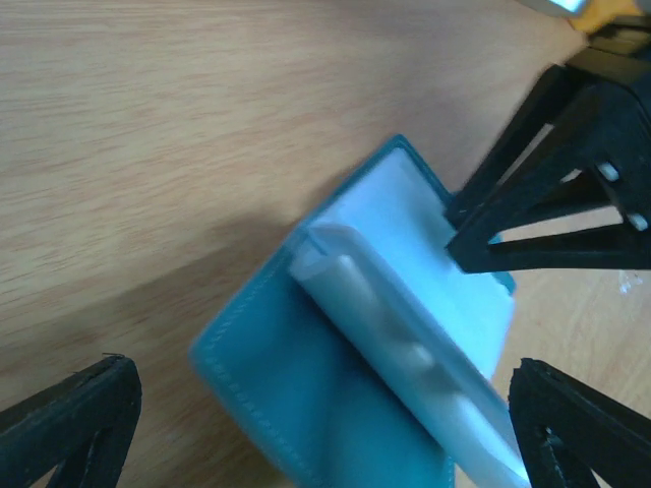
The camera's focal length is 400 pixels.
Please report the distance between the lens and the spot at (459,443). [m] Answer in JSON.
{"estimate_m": 0.131}
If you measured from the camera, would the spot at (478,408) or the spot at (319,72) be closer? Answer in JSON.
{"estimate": "spot at (478,408)"}
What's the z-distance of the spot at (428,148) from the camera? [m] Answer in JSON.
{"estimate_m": 0.213}
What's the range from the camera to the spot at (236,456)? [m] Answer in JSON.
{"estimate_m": 0.121}
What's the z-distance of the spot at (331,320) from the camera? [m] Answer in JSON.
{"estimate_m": 0.135}
